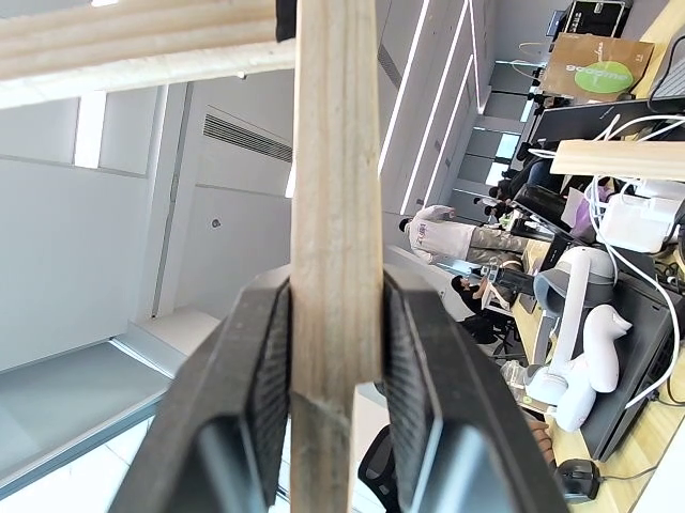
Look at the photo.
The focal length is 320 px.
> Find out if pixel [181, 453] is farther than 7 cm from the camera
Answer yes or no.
no
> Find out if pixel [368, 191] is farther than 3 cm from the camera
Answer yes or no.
yes
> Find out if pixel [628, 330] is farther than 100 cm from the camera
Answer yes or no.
no
